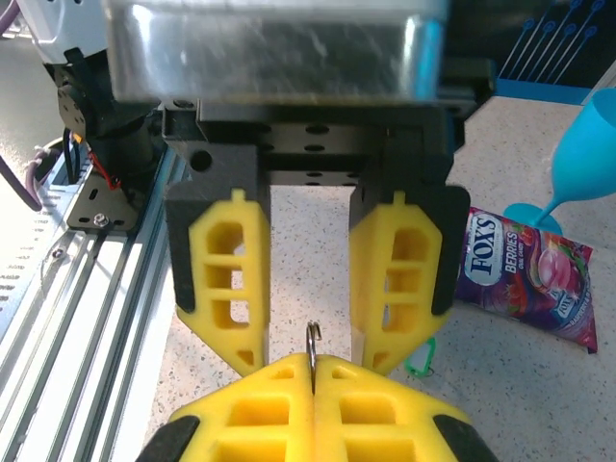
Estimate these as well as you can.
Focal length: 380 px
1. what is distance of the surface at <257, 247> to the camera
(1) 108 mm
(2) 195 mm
1
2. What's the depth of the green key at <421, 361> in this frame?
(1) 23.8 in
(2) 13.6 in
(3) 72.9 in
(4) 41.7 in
2
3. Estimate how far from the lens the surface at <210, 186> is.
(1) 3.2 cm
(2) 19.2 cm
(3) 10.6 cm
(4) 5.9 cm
3
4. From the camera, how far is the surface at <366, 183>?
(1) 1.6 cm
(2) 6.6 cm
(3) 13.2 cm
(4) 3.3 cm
3
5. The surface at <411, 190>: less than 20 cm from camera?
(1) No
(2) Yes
2
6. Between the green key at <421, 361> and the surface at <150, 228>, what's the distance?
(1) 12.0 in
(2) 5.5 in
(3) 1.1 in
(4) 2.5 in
1
